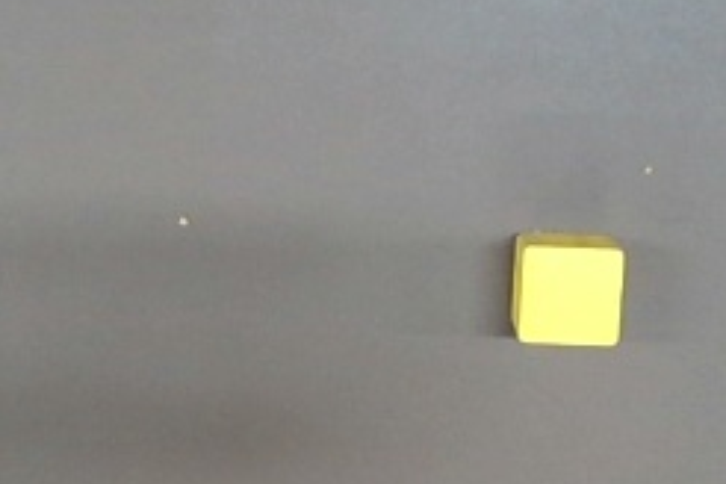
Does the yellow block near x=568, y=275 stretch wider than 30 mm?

Yes

